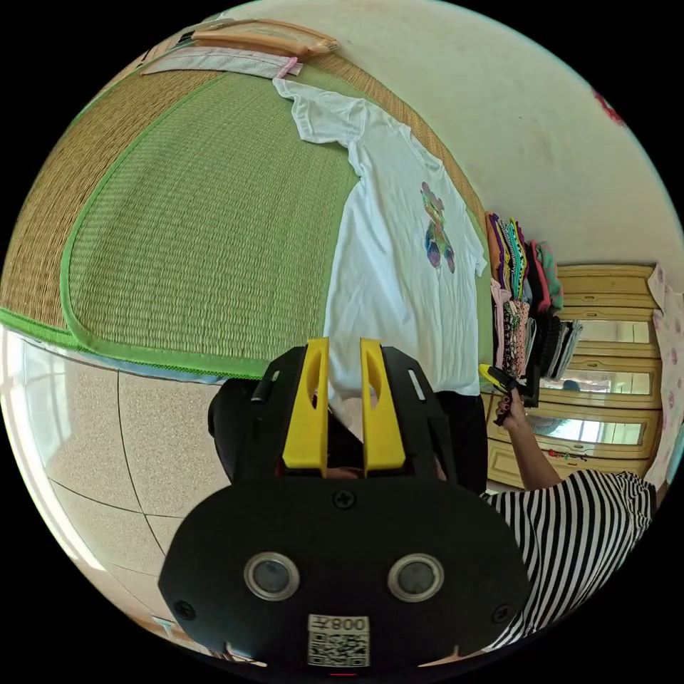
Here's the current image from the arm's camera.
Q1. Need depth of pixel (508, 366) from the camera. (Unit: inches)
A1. The camera is 28.5 in from pixel (508, 366).

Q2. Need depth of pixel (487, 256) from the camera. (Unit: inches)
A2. The camera is 29.6 in from pixel (487, 256).

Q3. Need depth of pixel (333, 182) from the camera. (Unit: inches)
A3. The camera is 9.2 in from pixel (333, 182).

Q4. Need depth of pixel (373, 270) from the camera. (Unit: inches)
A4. The camera is 10.9 in from pixel (373, 270).

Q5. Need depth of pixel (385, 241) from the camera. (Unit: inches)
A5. The camera is 11.2 in from pixel (385, 241).

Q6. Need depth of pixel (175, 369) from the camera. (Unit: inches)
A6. The camera is 5.5 in from pixel (175, 369).

